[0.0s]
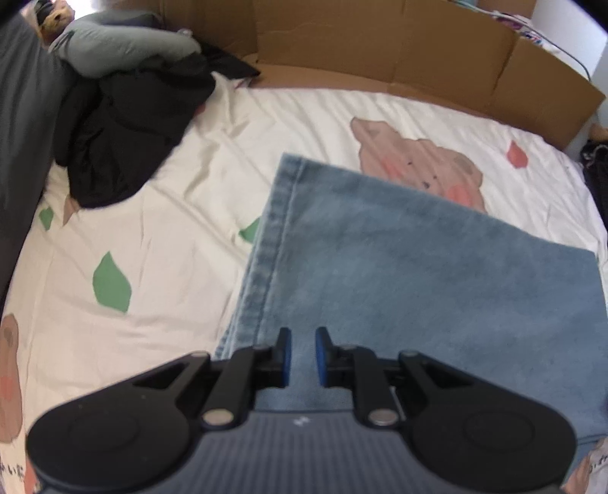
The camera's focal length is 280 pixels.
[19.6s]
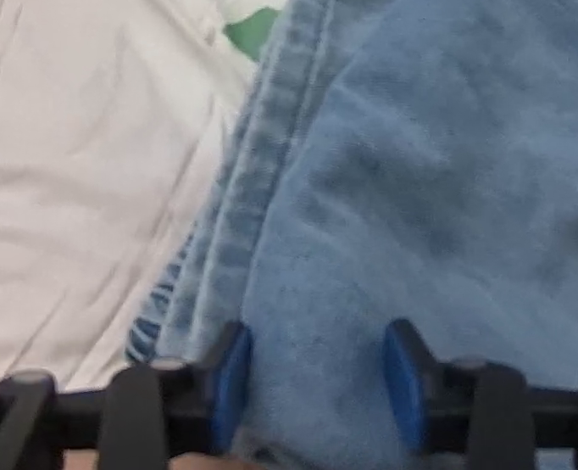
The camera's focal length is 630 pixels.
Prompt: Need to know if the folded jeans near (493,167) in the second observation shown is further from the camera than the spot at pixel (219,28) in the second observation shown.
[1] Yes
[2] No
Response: [2]

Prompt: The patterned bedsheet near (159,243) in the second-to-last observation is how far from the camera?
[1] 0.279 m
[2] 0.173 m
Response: [1]

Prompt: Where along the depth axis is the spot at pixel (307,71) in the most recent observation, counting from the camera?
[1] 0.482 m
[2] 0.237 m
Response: [2]

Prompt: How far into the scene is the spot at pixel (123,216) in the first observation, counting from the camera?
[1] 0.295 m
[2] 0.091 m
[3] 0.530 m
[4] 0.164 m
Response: [1]

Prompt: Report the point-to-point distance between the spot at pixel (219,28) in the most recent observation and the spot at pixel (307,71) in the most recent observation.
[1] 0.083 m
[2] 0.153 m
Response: [1]

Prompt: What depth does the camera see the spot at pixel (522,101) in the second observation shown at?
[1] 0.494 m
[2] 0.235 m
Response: [2]

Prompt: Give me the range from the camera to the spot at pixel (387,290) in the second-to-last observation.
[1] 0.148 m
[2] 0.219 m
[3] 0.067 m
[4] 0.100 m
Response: [2]

